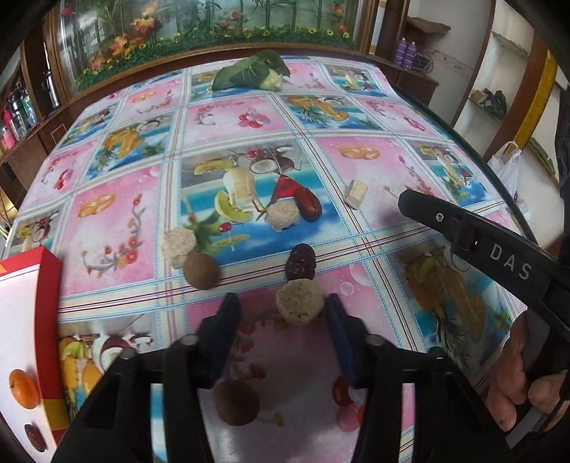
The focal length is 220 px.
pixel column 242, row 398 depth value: 8cm
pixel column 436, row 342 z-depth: 12cm
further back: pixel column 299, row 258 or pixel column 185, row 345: pixel column 299, row 258
